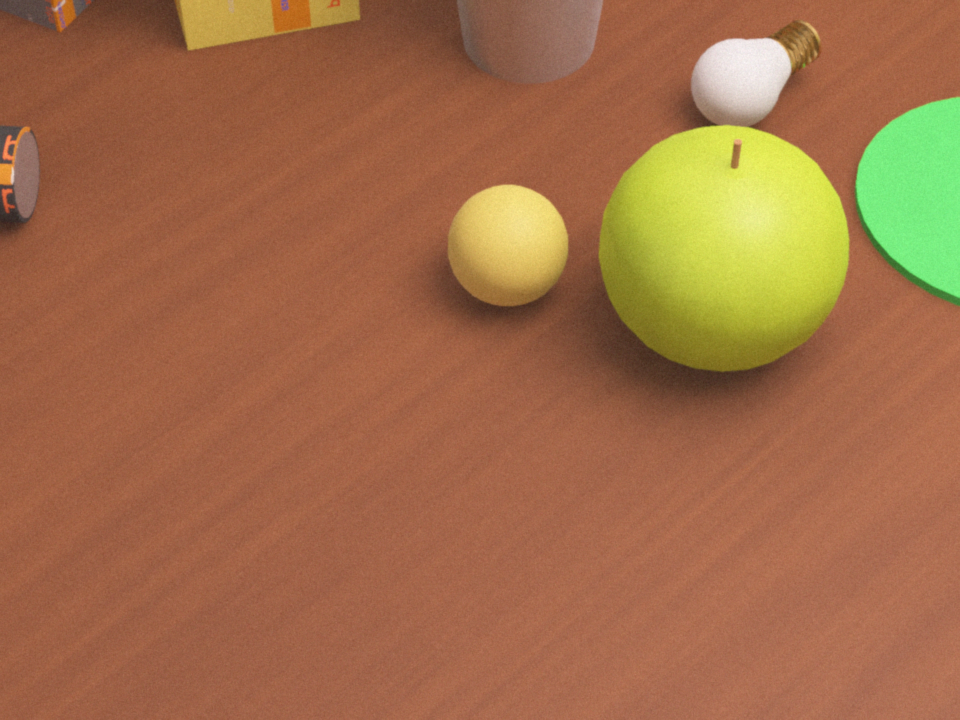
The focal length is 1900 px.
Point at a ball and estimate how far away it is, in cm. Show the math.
Pixel: (507, 245)
Endpoints: (508, 185), (508, 305)
Apparent size = 305 - 185 = 120 px
Actual size ≈ 3.9 cm
Depth = focal length · actual size / apparent size = 1900 · 3.9 / 120 = 61.8 cm
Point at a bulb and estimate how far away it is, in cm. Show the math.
Pixel: (751, 73)
Endpoints: (727, 40), (779, 92)
Apparent size = √((779 - 727)² + (92 - 40)²) = 74 px
Actual size ≈ 2.6 cm
Depth = focal length · actual size / apparent size = 1900 · 2.6 / 74 = 66.8 cm
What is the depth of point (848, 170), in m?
0.678
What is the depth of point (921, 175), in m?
0.671
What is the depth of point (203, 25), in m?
0.712
